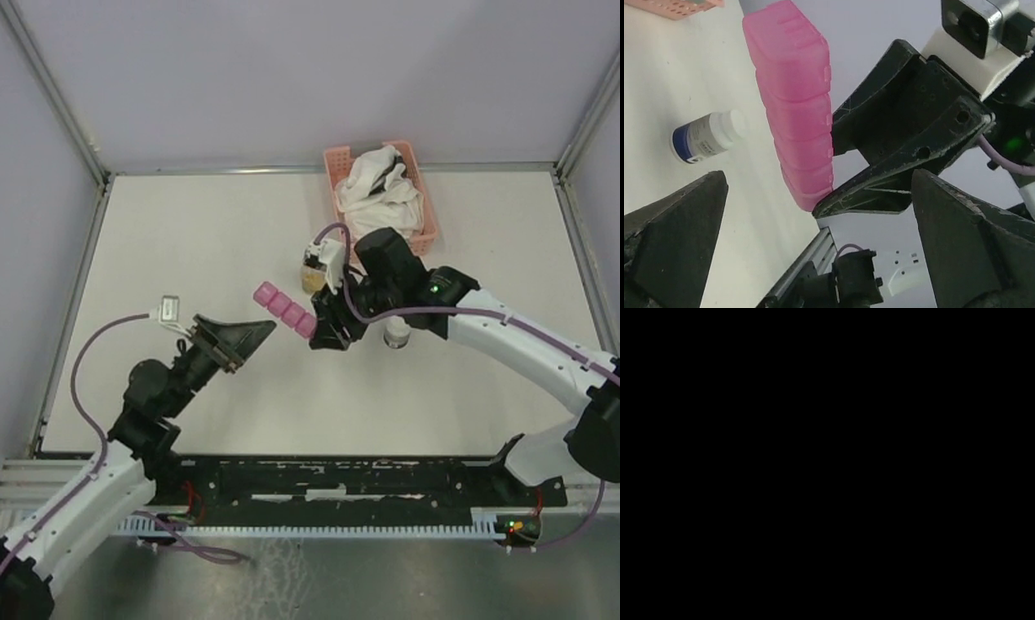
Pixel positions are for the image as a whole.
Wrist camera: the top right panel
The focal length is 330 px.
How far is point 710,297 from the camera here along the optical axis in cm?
38.0

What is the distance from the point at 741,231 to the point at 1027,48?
1.382 ft

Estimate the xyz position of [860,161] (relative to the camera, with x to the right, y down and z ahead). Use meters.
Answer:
(0.081, 0.020, 0.853)

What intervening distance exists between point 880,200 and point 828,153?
78 millimetres

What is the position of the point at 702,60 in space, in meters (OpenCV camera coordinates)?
(-0.216, -0.159, 0.544)

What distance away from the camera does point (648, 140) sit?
0.363m

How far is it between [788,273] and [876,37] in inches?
23.23

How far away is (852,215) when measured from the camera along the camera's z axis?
2.893 feet

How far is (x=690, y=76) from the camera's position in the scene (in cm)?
48.9

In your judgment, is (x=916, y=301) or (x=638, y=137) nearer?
(x=638, y=137)

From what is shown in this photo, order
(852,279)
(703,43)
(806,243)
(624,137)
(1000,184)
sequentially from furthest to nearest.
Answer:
(1000,184), (806,243), (703,43), (852,279), (624,137)

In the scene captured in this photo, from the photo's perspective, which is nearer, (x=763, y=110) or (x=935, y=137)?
(x=935, y=137)

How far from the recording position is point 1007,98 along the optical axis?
270mm

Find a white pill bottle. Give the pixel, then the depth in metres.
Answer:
[708, 136], 0.384 metres

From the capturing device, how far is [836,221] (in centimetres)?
89.3

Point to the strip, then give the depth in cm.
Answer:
(792,102), 14.0 cm

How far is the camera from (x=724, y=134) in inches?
15.27

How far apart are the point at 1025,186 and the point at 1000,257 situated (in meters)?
0.337

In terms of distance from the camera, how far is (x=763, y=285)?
1.620ft
